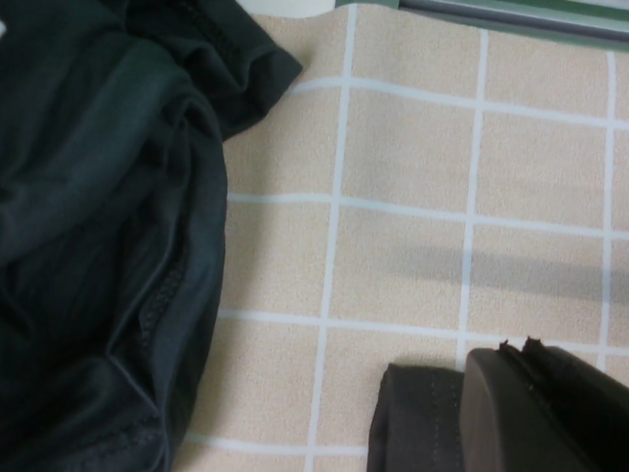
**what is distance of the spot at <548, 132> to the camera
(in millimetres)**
It's about 206 millimetres away.

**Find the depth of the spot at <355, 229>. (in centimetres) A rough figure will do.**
It's about 19 centimetres away.

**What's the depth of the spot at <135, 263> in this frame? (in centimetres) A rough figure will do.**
About 16 centimetres.

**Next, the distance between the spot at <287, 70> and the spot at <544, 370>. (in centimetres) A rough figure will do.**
My estimate is 12 centimetres.

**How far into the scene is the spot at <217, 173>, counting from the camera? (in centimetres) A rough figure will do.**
17 centimetres from the camera.

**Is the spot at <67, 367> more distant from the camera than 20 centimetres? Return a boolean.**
false

